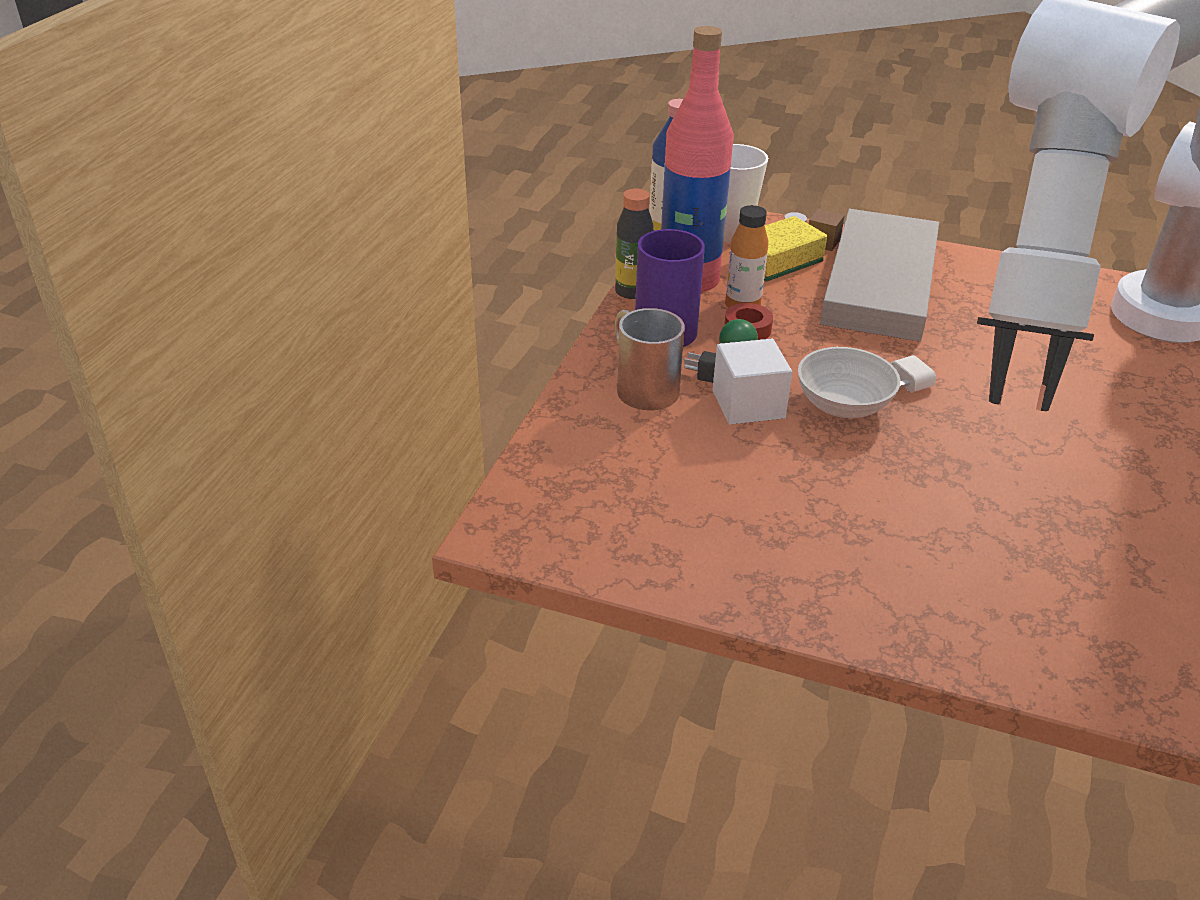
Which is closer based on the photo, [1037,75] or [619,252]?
[1037,75]

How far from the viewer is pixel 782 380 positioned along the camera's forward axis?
1.117m

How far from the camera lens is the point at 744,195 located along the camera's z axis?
1397mm

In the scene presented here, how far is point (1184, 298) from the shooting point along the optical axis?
1.263 meters

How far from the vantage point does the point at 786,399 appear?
1134mm

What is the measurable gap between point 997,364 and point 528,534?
0.431 meters

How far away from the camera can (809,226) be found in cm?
140.3

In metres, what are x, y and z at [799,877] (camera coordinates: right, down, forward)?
(0.294, 0.630, 1.635)

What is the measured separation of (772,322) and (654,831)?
2.784 feet

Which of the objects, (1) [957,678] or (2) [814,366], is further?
(2) [814,366]

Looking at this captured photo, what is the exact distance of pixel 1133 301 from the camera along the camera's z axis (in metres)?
1.282

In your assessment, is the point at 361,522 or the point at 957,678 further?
the point at 361,522

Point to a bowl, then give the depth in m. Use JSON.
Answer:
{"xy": [848, 381], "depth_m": 1.192}

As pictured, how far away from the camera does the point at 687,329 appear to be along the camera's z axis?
48.83 inches

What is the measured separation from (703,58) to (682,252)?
20.7 centimetres

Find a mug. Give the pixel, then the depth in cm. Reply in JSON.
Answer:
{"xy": [649, 362], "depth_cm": 112.1}

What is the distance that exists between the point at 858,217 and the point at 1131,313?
0.349 m

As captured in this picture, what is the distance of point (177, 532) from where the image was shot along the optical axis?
3.809 ft

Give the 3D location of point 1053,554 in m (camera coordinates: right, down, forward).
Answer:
(0.409, 0.094, 1.000)
